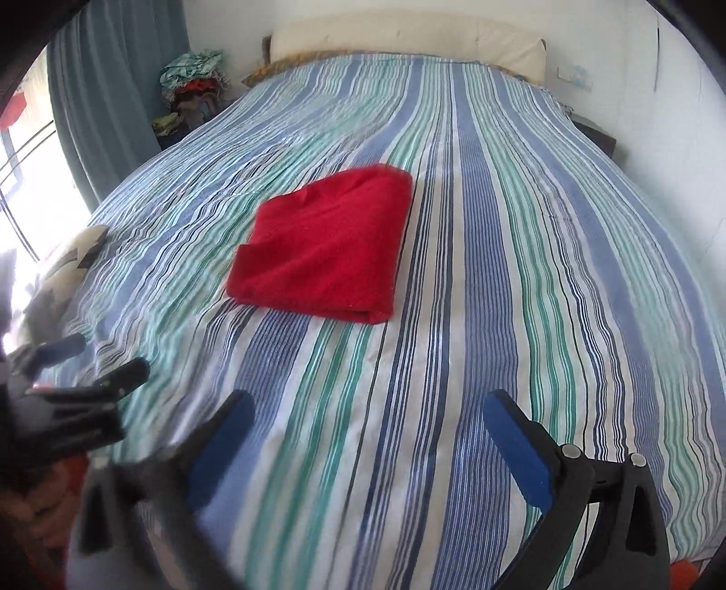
Compare the depth of the spot at <218, 297> and the spot at <479, 332>; which is closer to the camera?
a. the spot at <479, 332>
b. the spot at <218, 297>
a
which of the spot at <154, 188> and the spot at <381, 276> does the camera see from farther away
a. the spot at <381, 276>
b. the spot at <154, 188>
b
Say whether the spot at <199, 346> sits closer to the lens than the spot at <182, 137> does.
a. Yes
b. No
a
